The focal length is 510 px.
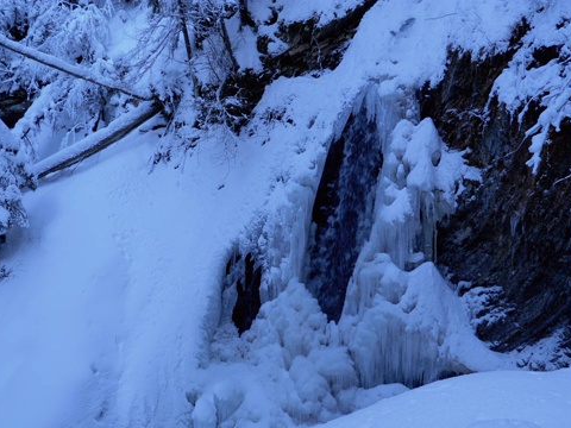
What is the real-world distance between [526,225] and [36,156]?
8.85m

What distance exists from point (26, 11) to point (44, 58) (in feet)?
14.8

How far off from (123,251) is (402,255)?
4.46 metres

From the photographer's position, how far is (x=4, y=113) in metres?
12.4

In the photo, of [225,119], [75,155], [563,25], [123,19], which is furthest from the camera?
[123,19]

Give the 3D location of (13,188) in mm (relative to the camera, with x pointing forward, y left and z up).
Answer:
(8388, 4551, 428)

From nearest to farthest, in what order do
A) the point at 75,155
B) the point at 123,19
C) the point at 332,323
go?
the point at 332,323, the point at 75,155, the point at 123,19

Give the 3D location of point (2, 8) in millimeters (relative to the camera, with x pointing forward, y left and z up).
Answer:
(11797, 6659, 4838)

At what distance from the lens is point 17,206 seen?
8.47 meters

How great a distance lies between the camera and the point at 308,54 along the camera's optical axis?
830 cm

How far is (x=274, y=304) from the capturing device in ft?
22.9

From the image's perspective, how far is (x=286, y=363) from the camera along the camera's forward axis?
21.6 feet

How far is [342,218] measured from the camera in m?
7.00

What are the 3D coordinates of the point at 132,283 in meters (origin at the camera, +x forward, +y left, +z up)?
(7.76, 2.34, -1.07)

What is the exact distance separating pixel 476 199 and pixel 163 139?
18.6 feet

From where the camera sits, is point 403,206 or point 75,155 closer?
point 403,206

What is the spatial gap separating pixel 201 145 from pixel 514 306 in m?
5.41

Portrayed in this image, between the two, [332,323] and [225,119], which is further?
[225,119]

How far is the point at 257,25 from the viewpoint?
892 cm

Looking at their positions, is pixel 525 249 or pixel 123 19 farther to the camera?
pixel 123 19

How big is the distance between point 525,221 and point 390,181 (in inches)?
62.4

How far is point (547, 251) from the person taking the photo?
18.0ft

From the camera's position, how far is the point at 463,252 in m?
6.10
